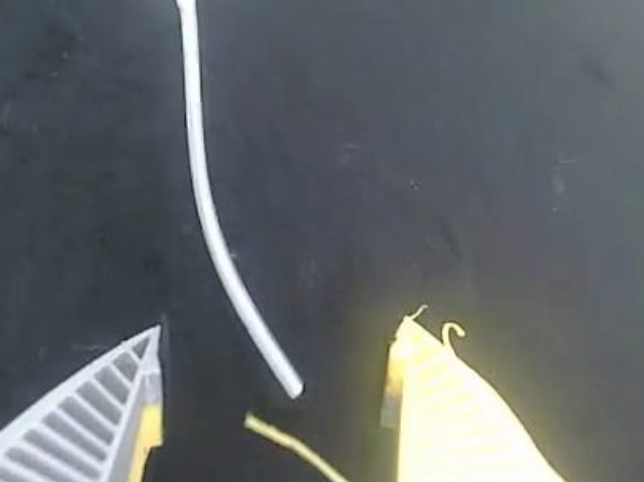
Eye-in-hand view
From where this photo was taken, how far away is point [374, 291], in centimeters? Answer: 21.1 cm.
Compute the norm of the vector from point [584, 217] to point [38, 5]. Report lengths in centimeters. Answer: 20.6 cm.
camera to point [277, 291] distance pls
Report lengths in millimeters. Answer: 191 mm.
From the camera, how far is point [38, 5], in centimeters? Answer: 17.0 cm.
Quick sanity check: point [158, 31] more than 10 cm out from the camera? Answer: Yes.
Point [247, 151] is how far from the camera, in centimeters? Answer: 19.7 cm.
